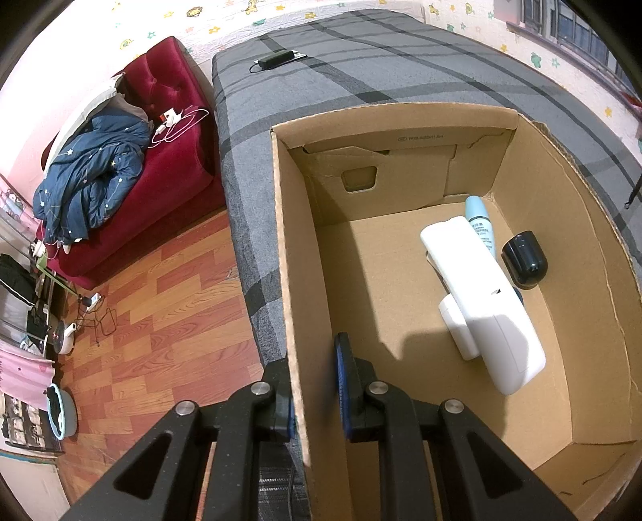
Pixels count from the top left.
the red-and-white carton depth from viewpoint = red-and-white carton not found
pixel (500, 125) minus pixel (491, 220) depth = -7.1 cm
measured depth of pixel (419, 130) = 14.9 cm
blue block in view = nope
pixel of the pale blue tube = (478, 225)
